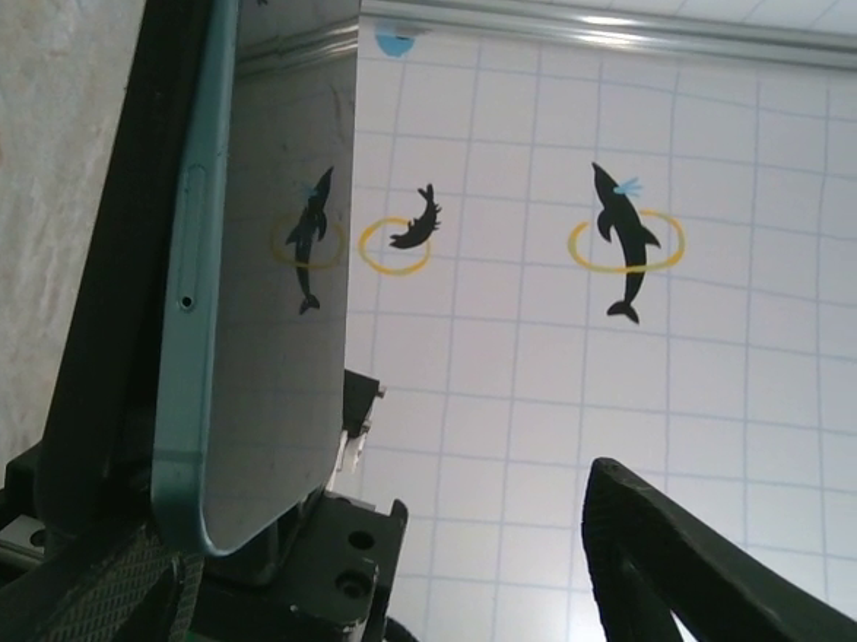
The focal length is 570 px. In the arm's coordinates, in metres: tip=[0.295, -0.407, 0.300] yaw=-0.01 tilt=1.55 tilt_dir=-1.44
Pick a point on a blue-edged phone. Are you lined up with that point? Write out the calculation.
Blue-edged phone: pixel (251, 361)
Going straight down, the gripper lands at: (260, 478)
Offset right in the image ≈ 0.020 m
Offset up in the image ≈ -0.004 m
Image right, in the arm's axes = (cos(yaw), sin(yaw)) = (cos(-0.01), sin(-0.01)) = (1.000, -0.010)
Image up, in the arm's axes = (-sin(yaw), cos(yaw)) = (0.010, 1.000)
Move = offset right × image right + offset up × image up = 0.020 × (1.000, -0.010) + (-0.004) × (0.010, 1.000) = (0.020, -0.004) m
Goal = tip + move = (0.295, -0.407) + (0.020, -0.004) = (0.315, -0.411) m
Length of the move = √(0.020² + (-0.004)²) = 0.02040 m
Lined up (within 0.02 m)? 0.02040 ≥ 0.02, so no
